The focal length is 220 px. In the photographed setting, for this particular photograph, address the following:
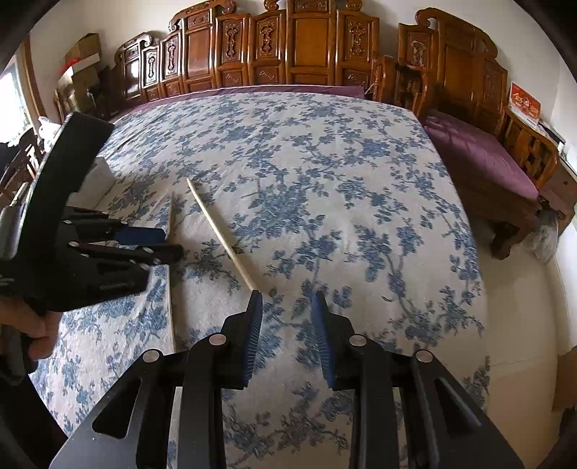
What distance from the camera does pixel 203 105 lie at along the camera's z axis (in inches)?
19.46

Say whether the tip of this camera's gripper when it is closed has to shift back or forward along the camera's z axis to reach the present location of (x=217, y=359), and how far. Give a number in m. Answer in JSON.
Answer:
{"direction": "back", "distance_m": 0.065}

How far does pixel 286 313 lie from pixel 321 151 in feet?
0.768

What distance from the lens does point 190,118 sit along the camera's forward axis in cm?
43.5

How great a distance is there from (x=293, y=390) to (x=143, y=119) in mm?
781

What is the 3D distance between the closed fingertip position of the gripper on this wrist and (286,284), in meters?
0.049

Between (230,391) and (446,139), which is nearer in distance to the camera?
(230,391)

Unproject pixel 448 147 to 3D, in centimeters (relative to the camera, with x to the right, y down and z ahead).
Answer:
(50.7, -30.2, 51.2)

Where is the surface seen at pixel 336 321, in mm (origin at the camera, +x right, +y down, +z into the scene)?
(21, 33, 90)

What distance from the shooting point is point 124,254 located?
0.122 meters

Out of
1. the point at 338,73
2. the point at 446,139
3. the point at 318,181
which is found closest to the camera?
the point at 318,181

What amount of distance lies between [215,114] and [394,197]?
0.424 meters

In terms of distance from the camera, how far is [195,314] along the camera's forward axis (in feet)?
0.536

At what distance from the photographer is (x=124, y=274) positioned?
0.344ft

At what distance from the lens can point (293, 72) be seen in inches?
36.48

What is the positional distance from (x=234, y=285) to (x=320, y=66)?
3.923ft

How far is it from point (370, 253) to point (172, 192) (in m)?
0.248

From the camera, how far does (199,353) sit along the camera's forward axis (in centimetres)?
6.4

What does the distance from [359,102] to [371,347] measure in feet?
1.855

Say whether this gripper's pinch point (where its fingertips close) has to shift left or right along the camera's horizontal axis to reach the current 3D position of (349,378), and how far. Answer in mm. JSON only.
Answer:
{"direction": "right", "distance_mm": 19}

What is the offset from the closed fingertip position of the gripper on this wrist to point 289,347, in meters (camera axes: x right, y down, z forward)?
(0.001, 0.038, 0.018)

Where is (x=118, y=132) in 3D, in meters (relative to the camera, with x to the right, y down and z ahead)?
(-0.548, -0.360, 0.497)

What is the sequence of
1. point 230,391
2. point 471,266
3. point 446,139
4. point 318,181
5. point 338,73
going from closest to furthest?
point 230,391 → point 471,266 → point 318,181 → point 446,139 → point 338,73

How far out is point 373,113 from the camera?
16.00 inches

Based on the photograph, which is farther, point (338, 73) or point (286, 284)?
point (338, 73)

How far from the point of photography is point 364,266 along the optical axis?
7.25 inches

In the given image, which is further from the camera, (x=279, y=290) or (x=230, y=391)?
(x=279, y=290)
